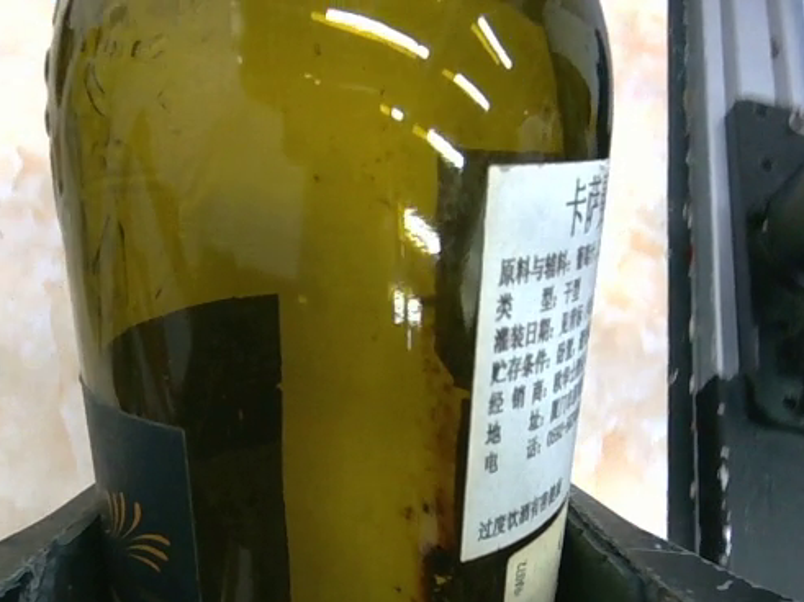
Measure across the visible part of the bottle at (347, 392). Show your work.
True span ≈ 6.0 cm
Edge pixels: (85, 392), (580, 392)
Span in the image = 580 − 85 = 495 px
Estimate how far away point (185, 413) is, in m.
0.076
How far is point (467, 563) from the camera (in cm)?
8.4
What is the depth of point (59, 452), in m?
0.265
